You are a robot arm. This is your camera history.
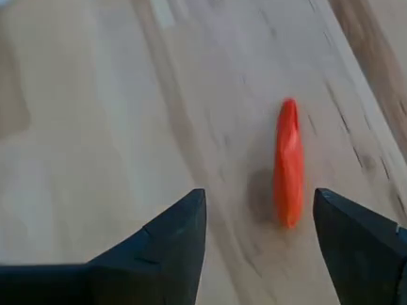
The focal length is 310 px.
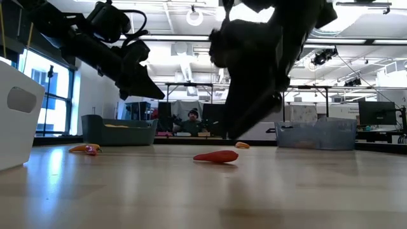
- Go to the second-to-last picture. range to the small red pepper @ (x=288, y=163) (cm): 13.5
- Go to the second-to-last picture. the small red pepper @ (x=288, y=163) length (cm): 6.1
